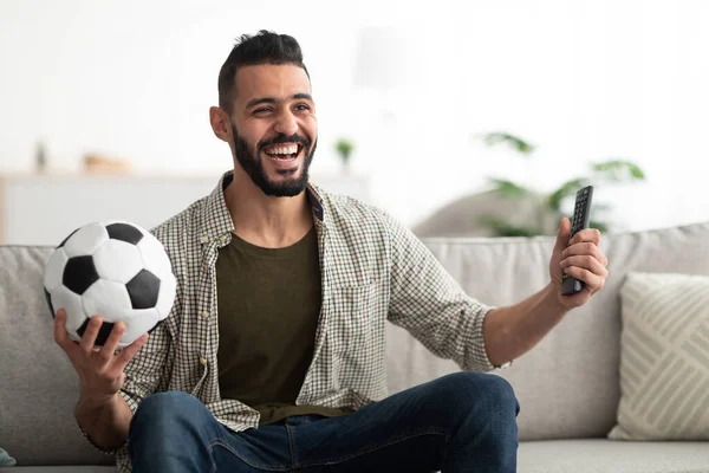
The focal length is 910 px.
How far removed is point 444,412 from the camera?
1.54 meters

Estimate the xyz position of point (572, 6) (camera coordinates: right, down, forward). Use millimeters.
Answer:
(1233, -1300, 5164)

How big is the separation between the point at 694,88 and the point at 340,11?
2.02 m

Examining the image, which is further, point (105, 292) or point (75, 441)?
point (75, 441)

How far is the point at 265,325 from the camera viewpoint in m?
1.75

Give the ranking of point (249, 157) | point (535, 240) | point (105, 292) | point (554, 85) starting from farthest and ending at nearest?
point (554, 85)
point (535, 240)
point (249, 157)
point (105, 292)

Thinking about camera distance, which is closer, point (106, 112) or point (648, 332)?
point (648, 332)

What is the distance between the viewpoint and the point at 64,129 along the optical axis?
5.30 meters

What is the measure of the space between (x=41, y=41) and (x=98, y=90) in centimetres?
42

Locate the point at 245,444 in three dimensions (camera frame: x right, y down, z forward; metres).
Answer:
(-0.19, 0.37, 1.62)

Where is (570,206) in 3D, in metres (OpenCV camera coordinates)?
(0.96, -0.13, 4.07)

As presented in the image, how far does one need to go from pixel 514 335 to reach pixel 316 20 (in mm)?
3859

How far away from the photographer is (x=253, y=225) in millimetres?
1854

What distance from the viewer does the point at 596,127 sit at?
5094mm

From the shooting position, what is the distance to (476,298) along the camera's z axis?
208cm

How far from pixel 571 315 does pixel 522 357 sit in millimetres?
149

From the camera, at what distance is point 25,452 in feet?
6.10

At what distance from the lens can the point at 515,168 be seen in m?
5.18

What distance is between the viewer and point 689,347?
6.31ft

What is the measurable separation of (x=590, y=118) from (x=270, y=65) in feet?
11.8

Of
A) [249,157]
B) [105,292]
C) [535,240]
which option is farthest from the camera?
[535,240]

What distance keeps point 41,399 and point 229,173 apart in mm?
603
